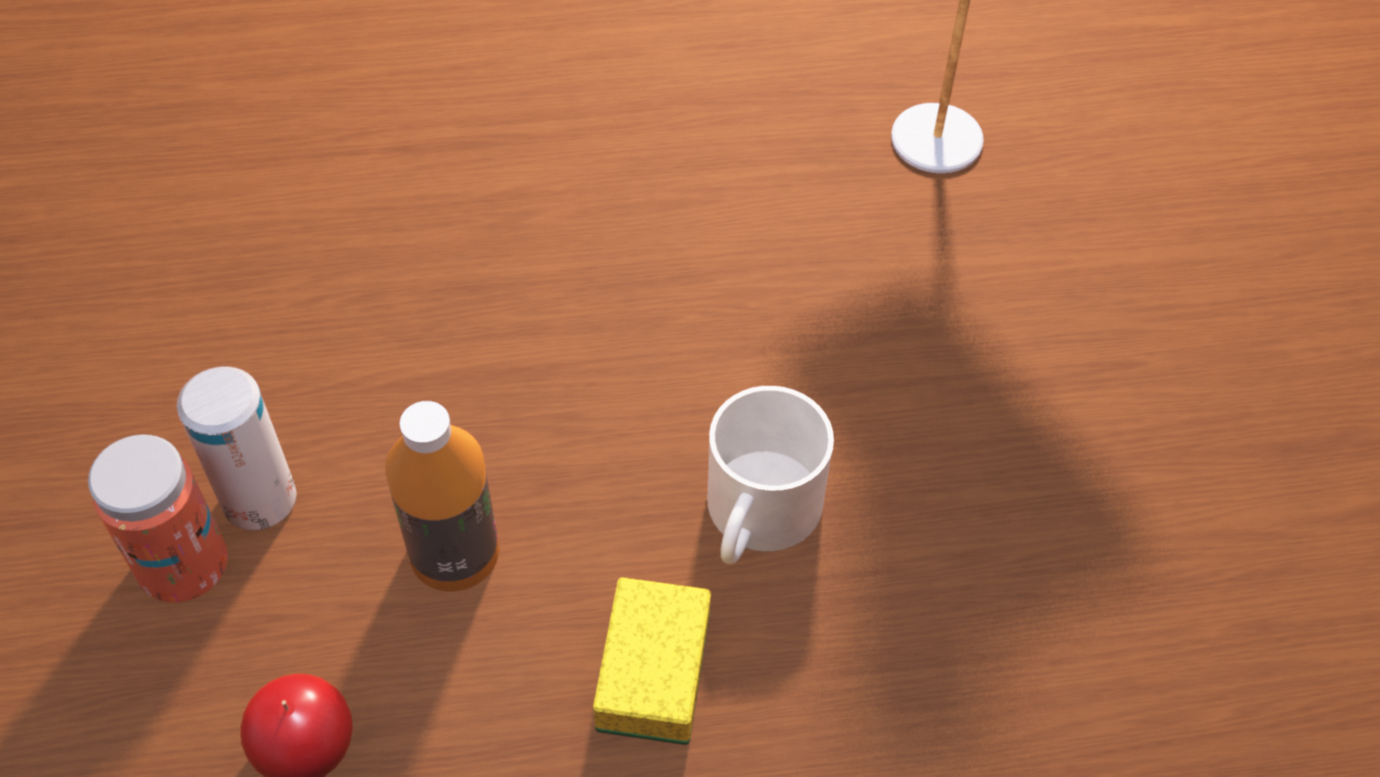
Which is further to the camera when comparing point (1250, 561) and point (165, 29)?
point (165, 29)

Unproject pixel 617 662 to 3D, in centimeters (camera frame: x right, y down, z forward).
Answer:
(-4.7, 17.8, 103.6)

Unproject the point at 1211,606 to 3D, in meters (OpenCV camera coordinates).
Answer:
(0.364, 0.152, 1.107)

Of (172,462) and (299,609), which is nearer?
(172,462)

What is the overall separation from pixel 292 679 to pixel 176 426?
0.882 ft

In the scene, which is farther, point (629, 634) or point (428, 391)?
point (428, 391)

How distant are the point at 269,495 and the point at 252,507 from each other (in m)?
0.014

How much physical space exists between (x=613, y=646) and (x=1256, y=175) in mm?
697

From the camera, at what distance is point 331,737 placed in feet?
3.255

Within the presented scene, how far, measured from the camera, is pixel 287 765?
0.983 meters

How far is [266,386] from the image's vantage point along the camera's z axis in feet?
3.946

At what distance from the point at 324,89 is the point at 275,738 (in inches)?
24.60

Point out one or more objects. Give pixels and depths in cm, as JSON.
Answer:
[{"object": "jar", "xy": [158, 518], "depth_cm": 101.2}, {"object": "can", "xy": [238, 447], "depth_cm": 104.2}]

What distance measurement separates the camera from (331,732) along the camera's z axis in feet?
3.256

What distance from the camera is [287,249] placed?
1278 millimetres

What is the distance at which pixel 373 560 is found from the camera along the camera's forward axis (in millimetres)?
1119

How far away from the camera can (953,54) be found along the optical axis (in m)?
1.267

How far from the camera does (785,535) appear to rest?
3.650 feet
